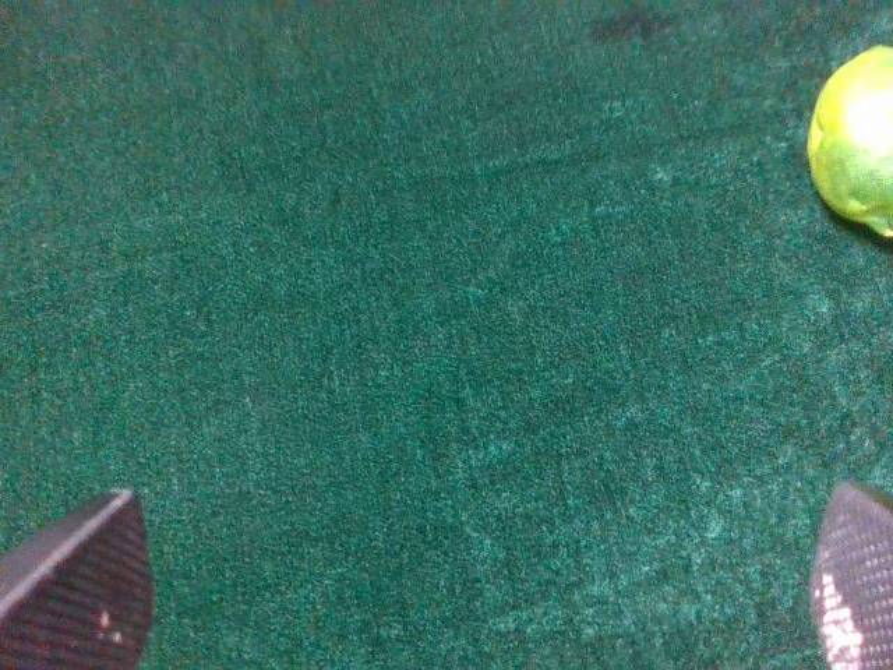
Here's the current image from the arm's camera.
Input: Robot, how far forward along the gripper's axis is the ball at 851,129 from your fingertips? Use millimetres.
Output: The fingertips would draw level with the ball at 851,129 after a forward move of 288 millimetres.
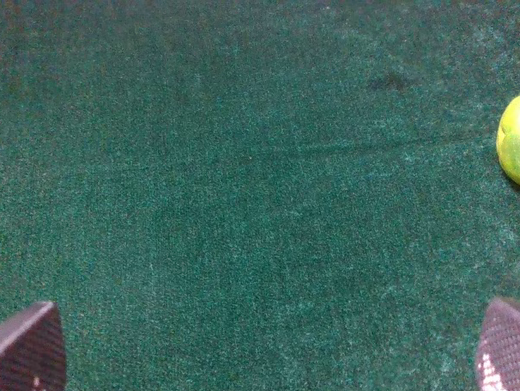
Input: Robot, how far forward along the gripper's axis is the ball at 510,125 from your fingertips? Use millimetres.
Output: The fingertips would draw level with the ball at 510,125 after a forward move of 302 millimetres.
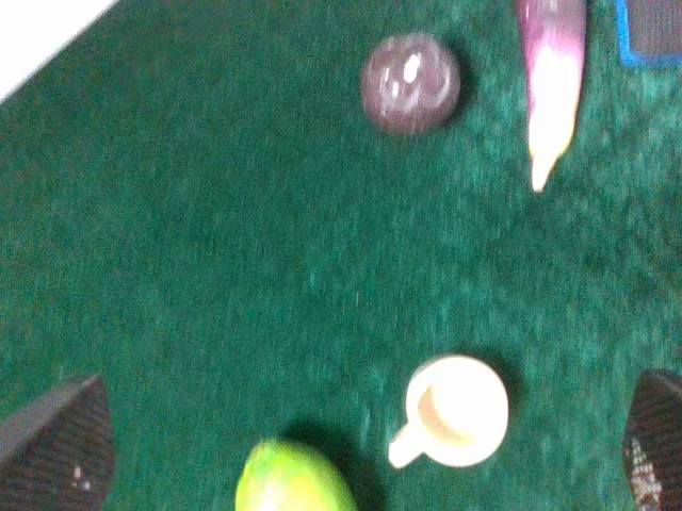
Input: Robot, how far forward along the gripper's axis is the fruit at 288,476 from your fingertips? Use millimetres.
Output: The fingertips would draw level with the fruit at 288,476 after a forward move of 173 millimetres.
